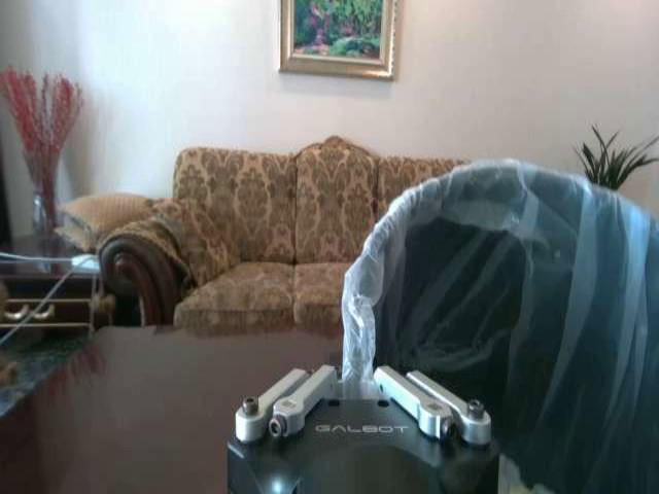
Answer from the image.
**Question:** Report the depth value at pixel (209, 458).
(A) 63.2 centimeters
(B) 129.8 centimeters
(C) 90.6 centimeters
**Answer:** A

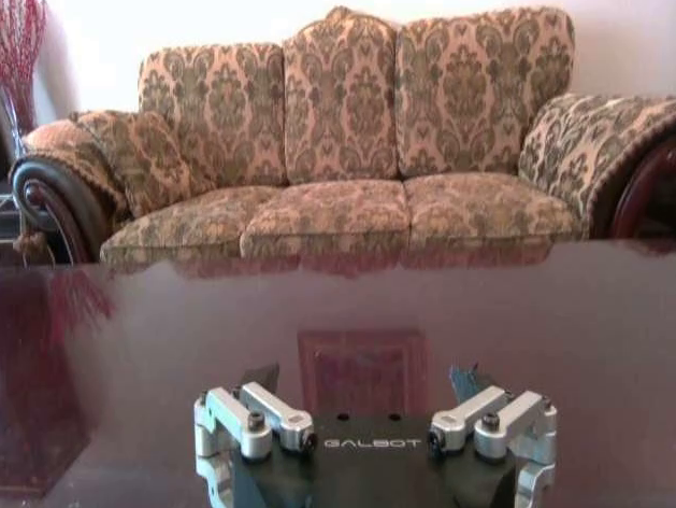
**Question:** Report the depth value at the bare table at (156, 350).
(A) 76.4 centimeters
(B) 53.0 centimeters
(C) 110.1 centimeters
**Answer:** B

